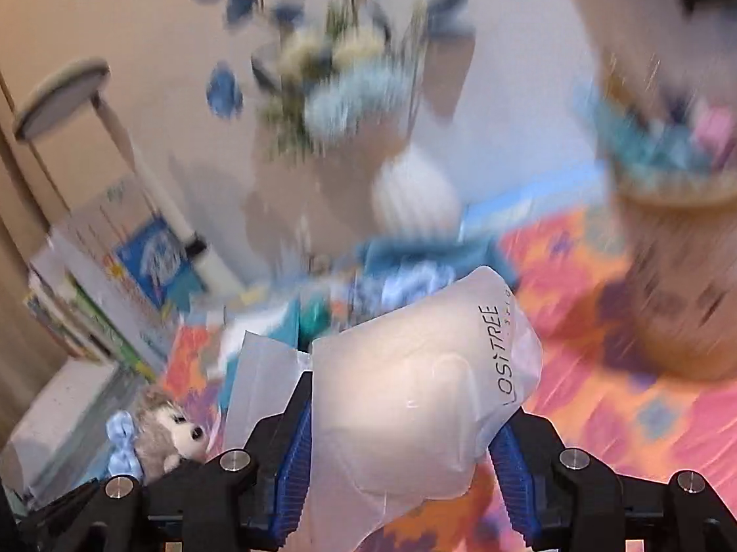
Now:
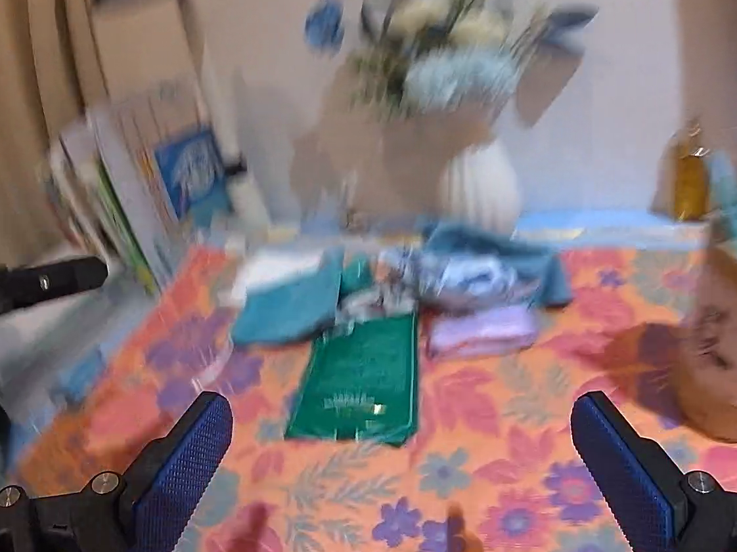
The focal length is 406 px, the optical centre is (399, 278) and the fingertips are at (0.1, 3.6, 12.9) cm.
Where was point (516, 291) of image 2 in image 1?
[458, 290]
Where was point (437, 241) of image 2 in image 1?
[373, 265]
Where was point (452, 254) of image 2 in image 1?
[389, 273]
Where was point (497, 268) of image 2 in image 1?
[434, 273]
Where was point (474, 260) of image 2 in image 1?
[409, 272]
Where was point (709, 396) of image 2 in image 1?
[672, 344]
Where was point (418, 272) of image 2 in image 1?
[363, 300]
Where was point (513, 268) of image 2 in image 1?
[451, 267]
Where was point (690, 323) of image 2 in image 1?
[635, 271]
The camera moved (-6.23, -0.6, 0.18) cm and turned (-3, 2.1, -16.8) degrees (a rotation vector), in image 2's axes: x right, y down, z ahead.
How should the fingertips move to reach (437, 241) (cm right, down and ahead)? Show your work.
Match in image 1: (373, 265)
Lens distortion: small
Corrected for the turn = (373, 265) rotated by (3, -2.1, 16.8) degrees = (366, 235)
Shift in x = 366 − 437 = -71 px
Pixels from centre = 366 − 399 = -33 px
Depth = (focal length × move right − pixels from centre × move ahead) / shift = (406 × (-6.23) − (-33) × 0.18) / (-71) = (-2529.38 − (-5.94)) / (-71) = -2523.44 / (-71) = 35.5 cm
Right of the camera = (x − centre x) × depth / focal length = (437 − 399) × 35.5 / 406 = 3.3 cm
Down from the camera = (y − centre y) × depth / focal length = (241 − 278) × 35.5 / 406 = -3.2 cm
Offset = (right, down, depth) − fingertips = (3.3, -3.2, 35.5) − (0.1, 3.6, 12.9) = (3.2, -6.8, 22.6) cm
Would closing now pinch that exact spot? no
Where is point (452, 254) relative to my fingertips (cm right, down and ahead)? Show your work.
Match in image 1: (389, 273)
Lens distortion: small
Corrected for the turn = (389, 273) rotated by (3, -2.1, 16.8) degrees = (379, 247)
Shift in x = 379 − 452 = -73 px
Pixels from centre = 379 − 399 = -20 px
Depth = (focal length × move right − pixels from centre × move ahead) / shift = (406 × (-6.23) − (-20) × 0.18) / (-73) = (-2529.38 − (-3.6)) / (-73) = -2525.78 / (-73) = 34.6 cm
Right of the camera = (x − centre x) × depth / focal length = (452 − 399) × 34.6 / 406 = 4.5 cm
Down from the camera = (y − centre y) × depth / focal length = (254 − 278) × 34.6 / 406 = -2.0 cm
Offset = (right, down, depth) − fingertips = (4.5, -2.0, 34.6) − (0.1, 3.6, 12.9) = (4.4, -5.6, 21.7) cm
Would closing now pinch that exact spot? no
